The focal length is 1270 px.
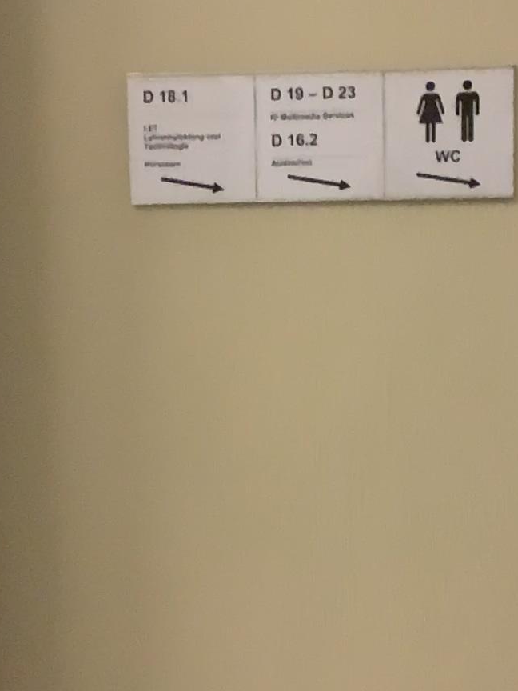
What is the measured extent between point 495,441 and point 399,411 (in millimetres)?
167

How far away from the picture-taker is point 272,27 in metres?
2.08

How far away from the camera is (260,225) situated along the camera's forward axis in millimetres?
2113

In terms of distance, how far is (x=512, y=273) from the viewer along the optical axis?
2084 mm

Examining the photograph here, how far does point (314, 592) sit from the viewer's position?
2166 millimetres

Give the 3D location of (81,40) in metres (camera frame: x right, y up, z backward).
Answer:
(-0.29, 0.51, -2.11)

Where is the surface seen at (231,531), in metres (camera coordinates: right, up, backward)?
(-0.05, -0.32, -2.17)

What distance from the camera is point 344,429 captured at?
213 cm

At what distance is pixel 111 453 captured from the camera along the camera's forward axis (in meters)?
2.18

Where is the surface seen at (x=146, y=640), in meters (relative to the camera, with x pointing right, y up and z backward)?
(-0.19, -0.51, -2.20)

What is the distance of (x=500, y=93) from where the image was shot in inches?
80.8

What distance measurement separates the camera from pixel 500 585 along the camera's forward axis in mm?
2134

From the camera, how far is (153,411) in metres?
2.17
